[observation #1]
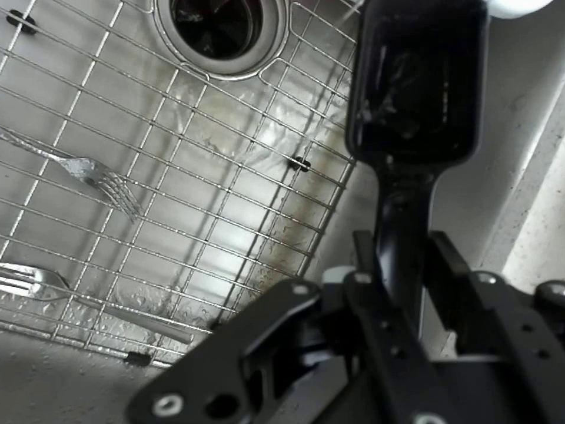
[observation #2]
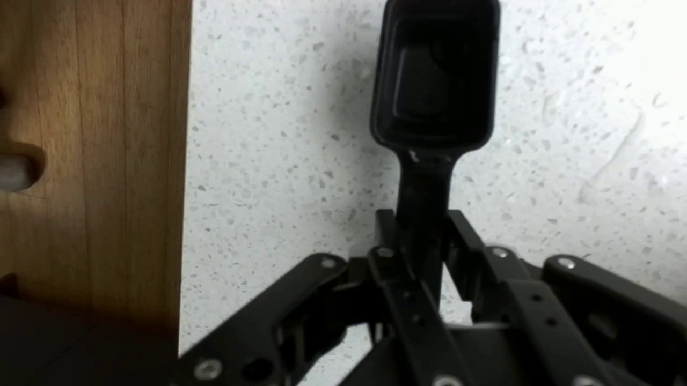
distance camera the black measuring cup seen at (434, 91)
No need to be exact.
14 cm.

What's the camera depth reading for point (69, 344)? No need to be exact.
118 cm.

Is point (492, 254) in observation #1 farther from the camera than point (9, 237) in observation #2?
No.

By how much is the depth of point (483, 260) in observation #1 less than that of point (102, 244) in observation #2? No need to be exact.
107 cm.

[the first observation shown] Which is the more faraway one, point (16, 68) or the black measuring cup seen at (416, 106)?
Point (16, 68).

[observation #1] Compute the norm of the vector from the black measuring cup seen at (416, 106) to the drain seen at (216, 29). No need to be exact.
33 cm.

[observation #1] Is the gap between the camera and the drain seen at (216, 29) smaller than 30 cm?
No.

